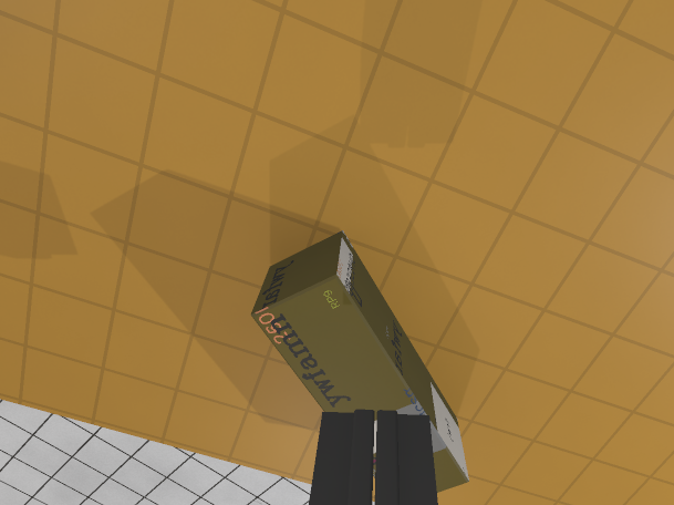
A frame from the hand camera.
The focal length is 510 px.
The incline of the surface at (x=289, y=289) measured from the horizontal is 90°.
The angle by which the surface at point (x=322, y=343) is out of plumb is 90°.
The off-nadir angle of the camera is 26°.
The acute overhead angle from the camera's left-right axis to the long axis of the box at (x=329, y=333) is 60°.
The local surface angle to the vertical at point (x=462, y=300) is 90°.
